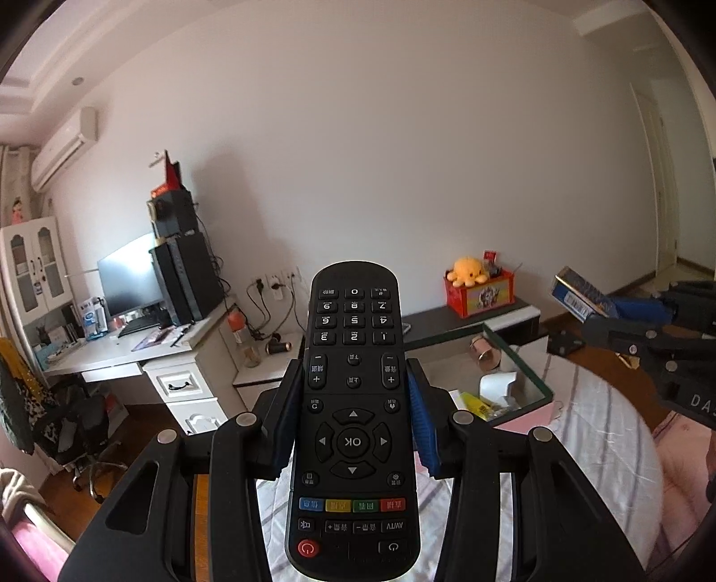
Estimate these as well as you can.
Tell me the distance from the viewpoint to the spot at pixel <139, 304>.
117 centimeters
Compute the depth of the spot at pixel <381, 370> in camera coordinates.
11 centimeters
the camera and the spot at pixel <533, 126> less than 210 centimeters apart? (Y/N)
Y
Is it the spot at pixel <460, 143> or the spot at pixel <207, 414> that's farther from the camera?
the spot at pixel <460, 143>
